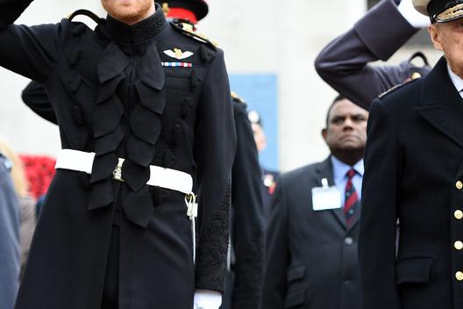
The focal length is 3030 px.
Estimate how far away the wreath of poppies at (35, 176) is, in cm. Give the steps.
Edges: (36, 154), (36, 198)
Actual size ≈ 33.5 cm
Apparent size = 198 - 154 = 44 px
Depth = focal length * actual size / apparent size = 3030 * 33.5 / 44 = 2306.9 cm
